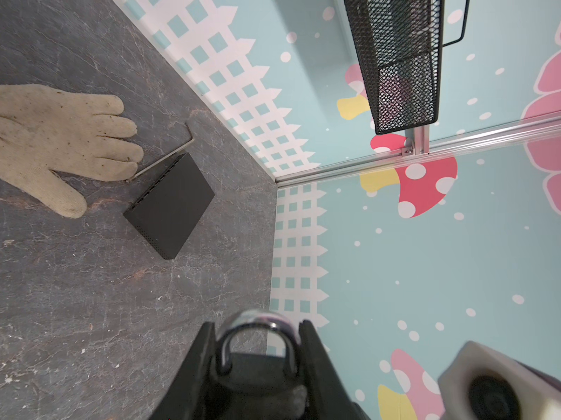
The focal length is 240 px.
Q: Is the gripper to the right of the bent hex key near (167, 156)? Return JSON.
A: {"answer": true}
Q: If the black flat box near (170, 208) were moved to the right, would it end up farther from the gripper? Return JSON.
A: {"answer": false}
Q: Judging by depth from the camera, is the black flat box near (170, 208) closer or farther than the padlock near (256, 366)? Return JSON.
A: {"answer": "farther"}
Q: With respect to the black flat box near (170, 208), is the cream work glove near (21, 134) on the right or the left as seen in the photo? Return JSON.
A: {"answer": "left"}
